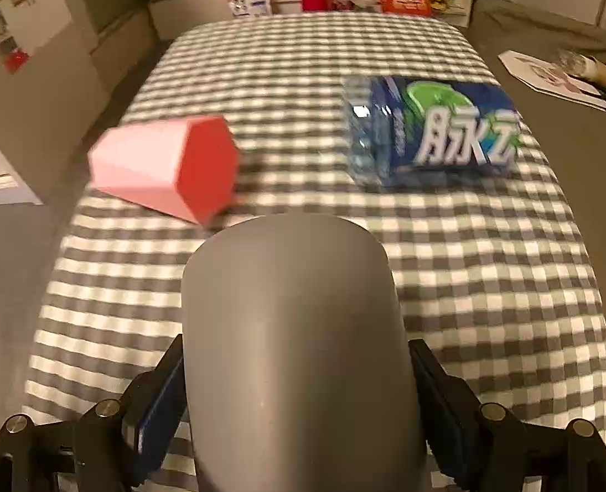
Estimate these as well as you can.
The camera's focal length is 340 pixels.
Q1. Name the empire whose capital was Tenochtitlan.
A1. The Aztec Empire

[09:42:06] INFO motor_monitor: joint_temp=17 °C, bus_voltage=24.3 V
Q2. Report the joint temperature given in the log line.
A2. The joint temperature is 17 °C.

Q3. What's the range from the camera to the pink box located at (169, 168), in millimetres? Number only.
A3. 174

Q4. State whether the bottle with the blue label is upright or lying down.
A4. Lying down

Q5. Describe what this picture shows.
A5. A smooth grey object sits between two dark gripper fingers, with a pink faceted block and a blue-labelled bottle beyond it on a checked cloth.

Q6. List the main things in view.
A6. Grey rounded object, pink faceted block, bottle, checked cloth, gripper

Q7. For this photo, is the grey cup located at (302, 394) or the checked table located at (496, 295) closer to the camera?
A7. grey cup

